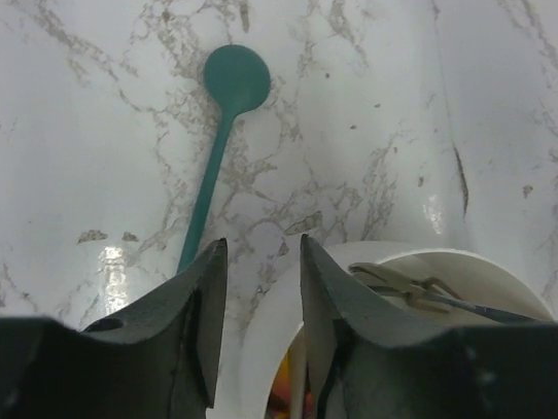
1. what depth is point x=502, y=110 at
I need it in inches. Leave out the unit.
11.4
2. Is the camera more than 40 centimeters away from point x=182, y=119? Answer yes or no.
No
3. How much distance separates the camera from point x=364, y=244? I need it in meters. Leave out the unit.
0.212
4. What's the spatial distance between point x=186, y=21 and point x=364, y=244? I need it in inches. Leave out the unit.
6.7
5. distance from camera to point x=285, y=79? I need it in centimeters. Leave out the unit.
25.5
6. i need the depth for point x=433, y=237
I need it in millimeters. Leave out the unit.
277
